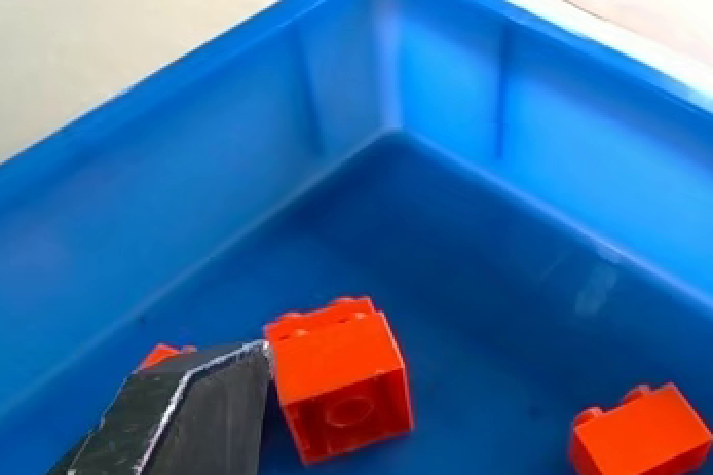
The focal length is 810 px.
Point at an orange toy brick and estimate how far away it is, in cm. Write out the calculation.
Position in the image: (631, 447)
Endpoints: (577, 470), (693, 412)
Span in the image = sqrt((693 - 577)^2 + (470 - 412)^2) = 130 px
Real span: about 3.2 cm
Depth = focal length * real span / span in the image = 810 * 3.2 / 130 = 19.9 cm
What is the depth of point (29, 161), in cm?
19.5
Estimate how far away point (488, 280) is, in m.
0.25
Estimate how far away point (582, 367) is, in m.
0.23
